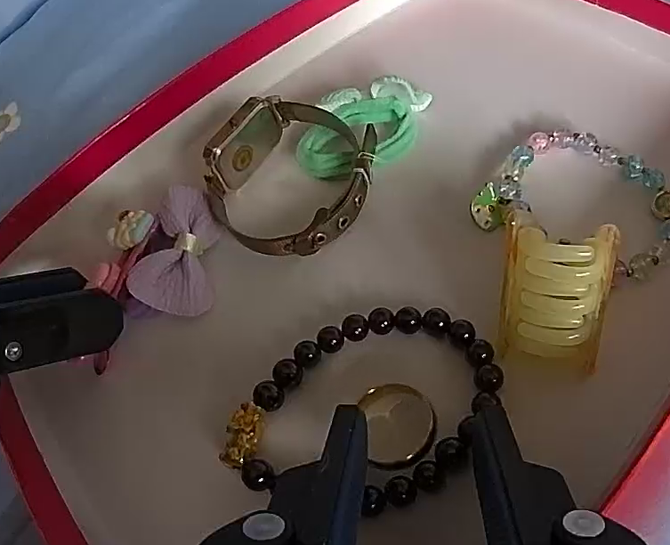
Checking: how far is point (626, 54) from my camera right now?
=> 20.1 cm
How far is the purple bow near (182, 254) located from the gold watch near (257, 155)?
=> 5.1 cm
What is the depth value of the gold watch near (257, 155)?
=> 20.0 cm
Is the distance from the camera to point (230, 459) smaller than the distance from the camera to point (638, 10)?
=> Yes
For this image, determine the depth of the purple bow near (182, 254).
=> 17.2 cm
